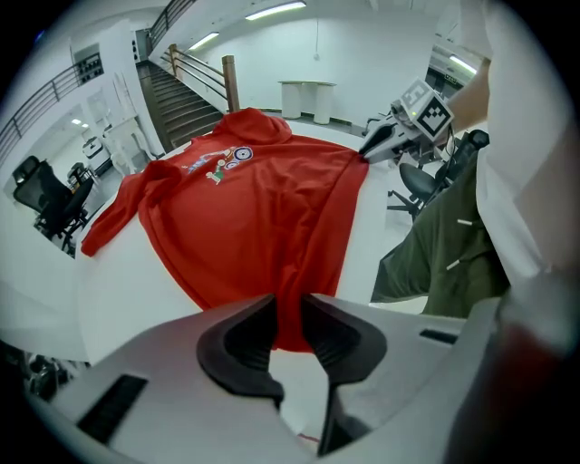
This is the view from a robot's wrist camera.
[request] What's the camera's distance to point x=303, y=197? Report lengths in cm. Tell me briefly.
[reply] Point x=303, y=197 appears at a camera distance of 17.4 centimeters.
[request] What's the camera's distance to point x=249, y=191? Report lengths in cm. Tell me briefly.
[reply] Point x=249, y=191 appears at a camera distance of 18.9 centimeters.
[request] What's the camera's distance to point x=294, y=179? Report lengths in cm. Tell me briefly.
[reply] Point x=294, y=179 appears at a camera distance of 19.8 centimeters.
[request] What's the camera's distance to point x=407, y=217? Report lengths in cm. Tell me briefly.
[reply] Point x=407, y=217 appears at a camera distance of 124.2 centimeters.
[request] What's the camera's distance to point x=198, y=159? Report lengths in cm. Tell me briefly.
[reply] Point x=198, y=159 appears at a camera distance of 26.4 centimeters.
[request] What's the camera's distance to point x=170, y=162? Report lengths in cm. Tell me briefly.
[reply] Point x=170, y=162 appears at a camera distance of 26.5 centimeters.
